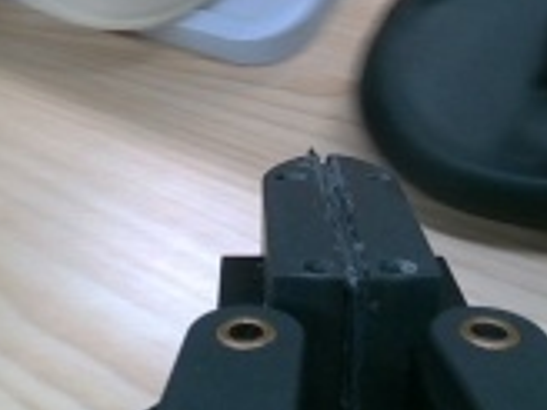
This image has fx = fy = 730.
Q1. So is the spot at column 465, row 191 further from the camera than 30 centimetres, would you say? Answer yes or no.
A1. no

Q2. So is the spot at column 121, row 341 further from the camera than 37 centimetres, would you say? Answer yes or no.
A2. no

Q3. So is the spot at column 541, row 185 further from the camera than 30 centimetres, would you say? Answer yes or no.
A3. no

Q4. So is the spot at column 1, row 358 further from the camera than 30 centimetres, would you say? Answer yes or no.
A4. no

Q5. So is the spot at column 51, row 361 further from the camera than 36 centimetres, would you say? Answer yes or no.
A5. no

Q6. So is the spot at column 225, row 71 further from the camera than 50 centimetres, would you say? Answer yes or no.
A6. no

